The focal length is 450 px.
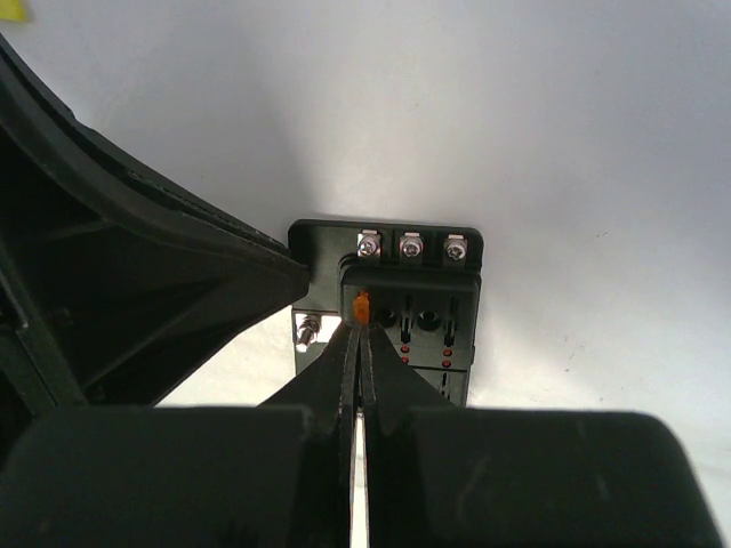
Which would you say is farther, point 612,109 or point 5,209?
point 612,109

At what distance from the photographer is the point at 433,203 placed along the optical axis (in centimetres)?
15.5

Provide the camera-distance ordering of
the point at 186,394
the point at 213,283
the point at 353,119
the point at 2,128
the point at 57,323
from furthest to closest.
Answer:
1. the point at 186,394
2. the point at 353,119
3. the point at 213,283
4. the point at 57,323
5. the point at 2,128

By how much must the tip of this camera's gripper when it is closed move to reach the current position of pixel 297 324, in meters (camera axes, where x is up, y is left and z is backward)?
(-0.001, 0.023, -0.029)

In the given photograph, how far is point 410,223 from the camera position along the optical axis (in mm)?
158

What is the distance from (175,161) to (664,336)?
0.190 metres

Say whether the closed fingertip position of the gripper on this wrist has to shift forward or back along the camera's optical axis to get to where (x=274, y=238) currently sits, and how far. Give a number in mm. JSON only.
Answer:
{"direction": "forward", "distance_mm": 18}

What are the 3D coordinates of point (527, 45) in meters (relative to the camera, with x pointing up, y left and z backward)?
(0.069, -0.047, -0.132)

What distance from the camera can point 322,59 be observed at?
0.140m

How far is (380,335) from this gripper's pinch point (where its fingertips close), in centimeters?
2.5

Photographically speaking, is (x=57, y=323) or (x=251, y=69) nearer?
(x=57, y=323)

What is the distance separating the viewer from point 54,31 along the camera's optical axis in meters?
0.147

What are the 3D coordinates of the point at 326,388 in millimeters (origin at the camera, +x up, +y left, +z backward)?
(-22, 8, -87)

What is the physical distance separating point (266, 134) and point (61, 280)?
8.3 cm

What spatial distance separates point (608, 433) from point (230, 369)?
184 mm

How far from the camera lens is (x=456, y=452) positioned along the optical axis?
0.103 ft

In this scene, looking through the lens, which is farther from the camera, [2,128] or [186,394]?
[186,394]

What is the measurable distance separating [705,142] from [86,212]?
16.9 centimetres

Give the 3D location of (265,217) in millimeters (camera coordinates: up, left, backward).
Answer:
(22, 38, -164)

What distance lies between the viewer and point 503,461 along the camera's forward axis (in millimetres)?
31

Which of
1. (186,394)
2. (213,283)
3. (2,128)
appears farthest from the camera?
(186,394)

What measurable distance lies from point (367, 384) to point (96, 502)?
0.064 m

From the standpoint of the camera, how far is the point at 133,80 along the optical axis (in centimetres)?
15.0

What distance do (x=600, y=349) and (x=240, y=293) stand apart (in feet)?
0.438

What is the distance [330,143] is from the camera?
15.0cm

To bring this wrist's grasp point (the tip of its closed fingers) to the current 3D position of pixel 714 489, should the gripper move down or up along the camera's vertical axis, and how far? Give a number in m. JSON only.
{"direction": "down", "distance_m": 0.073}

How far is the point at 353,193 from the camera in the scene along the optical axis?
0.157 meters
